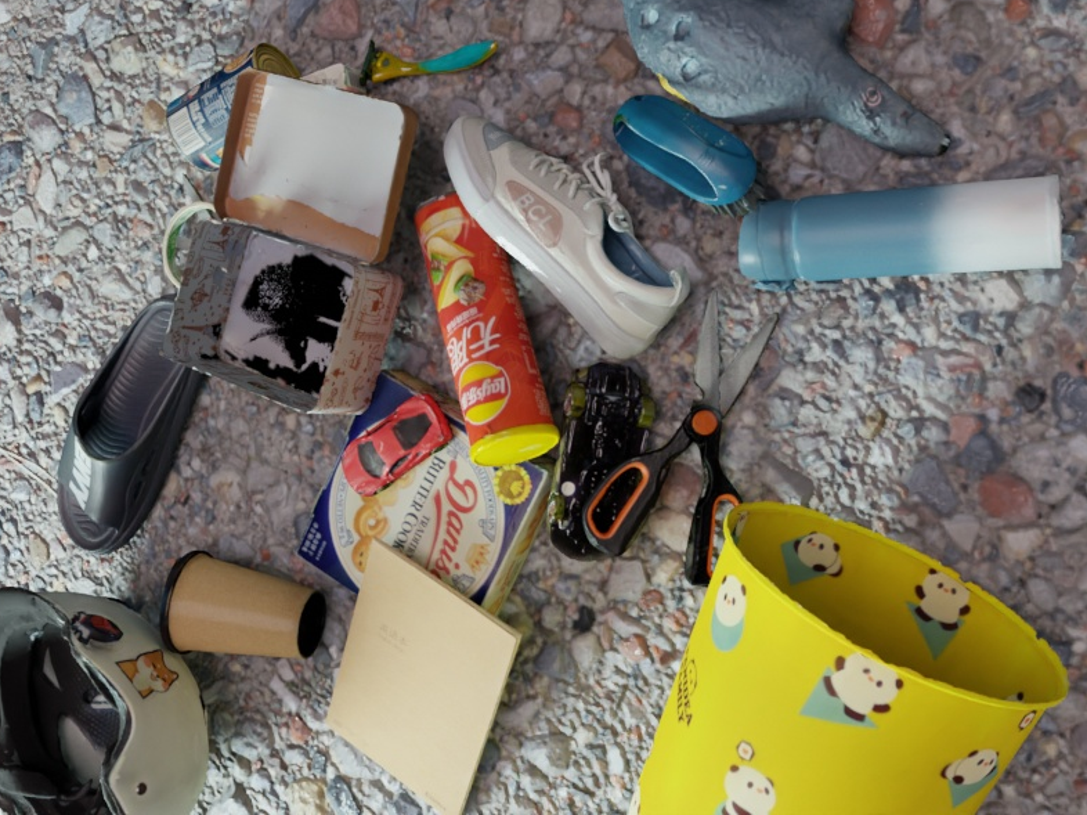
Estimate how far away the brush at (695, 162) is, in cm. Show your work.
Opposite edges: (616, 112), (759, 198)
Actual size parallel to the image plane ~ 12.4 cm
Size in the image = sqrt((759 - 616)**2 + (198 - 112)**2) = 167 px
Focal length ~ 1270 px
Depth = focal length * actual size / size in the image = 1270 * 12.4 / 167 = 94.3 cm
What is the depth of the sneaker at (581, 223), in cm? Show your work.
Opposite edges: (462, 116), (668, 323)
Actual size parallel to the image plane ~ 22.8 cm
Size in the image = sqrt((668 - 462)**2 + (323 - 116)**2) = 292 px
Depth = focal length * actual size / size in the image = 1270 * 22.8 / 292 = 99.2 cm
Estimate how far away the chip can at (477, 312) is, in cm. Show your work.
Opposite edges: (441, 196), (519, 464)
Actual size parallel to the image plane ~ 22.2 cm
Size in the image = sqrt((519 - 441)**2 + (464 - 196)**2) = 279 px
Depth = focal length * actual size / size in the image = 1270 * 22.2 / 279 = 101.1 cm
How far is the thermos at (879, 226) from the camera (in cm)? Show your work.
Opposite edges: (736, 244), (1062, 224)
Actual size parallel to the image plane ~ 23.2 cm
Size in the image = sqrt((1062 - 736)**2 + (244 - 224)**2) = 327 px
Depth = focal length * actual size / size in the image = 1270 * 23.2 / 327 = 90.1 cm
